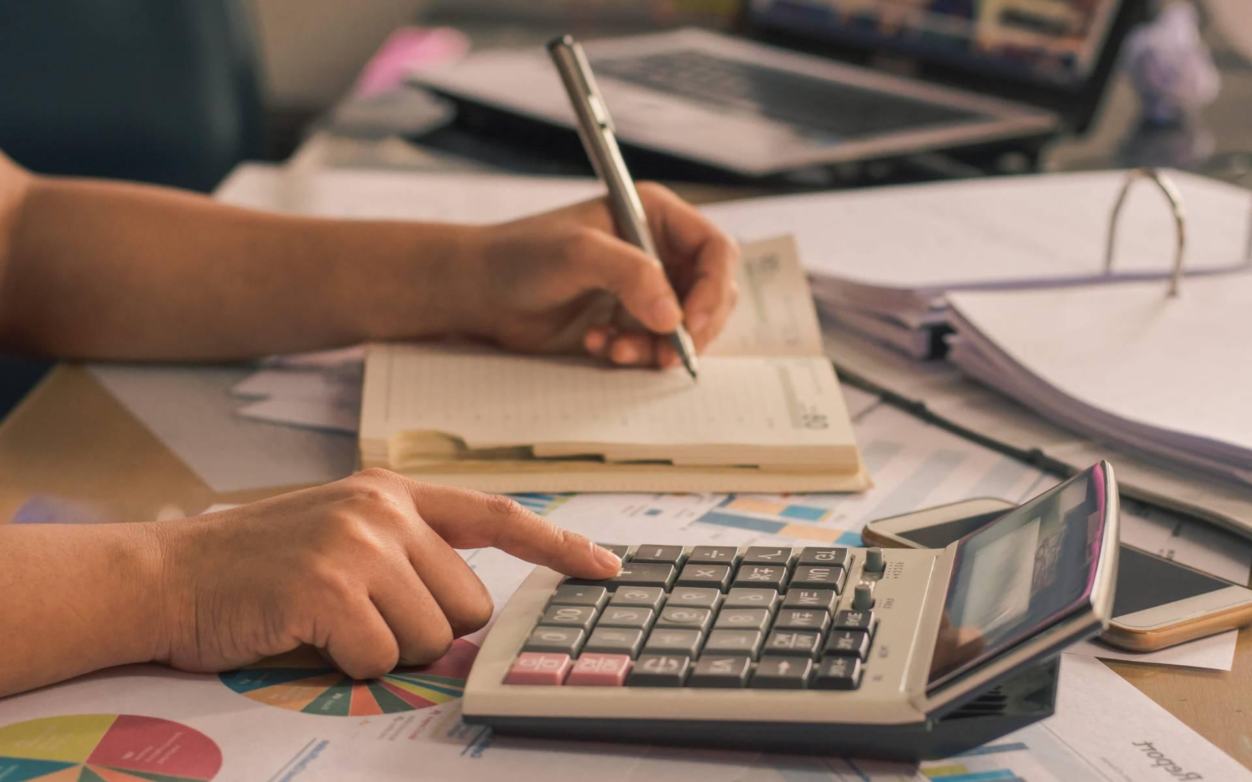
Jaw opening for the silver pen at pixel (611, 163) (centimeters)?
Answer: approx. 1.1 cm
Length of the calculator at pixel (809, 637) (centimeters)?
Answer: approx. 16.5 cm
